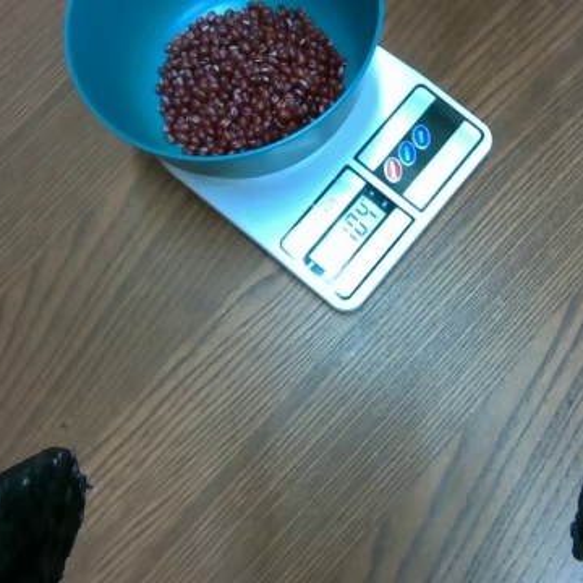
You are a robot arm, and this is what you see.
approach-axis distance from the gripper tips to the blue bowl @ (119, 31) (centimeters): 26.8
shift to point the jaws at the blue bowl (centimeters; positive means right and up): [-12.8, +7.5]
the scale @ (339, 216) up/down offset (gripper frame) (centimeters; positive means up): -2.9
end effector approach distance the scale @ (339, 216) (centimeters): 24.4
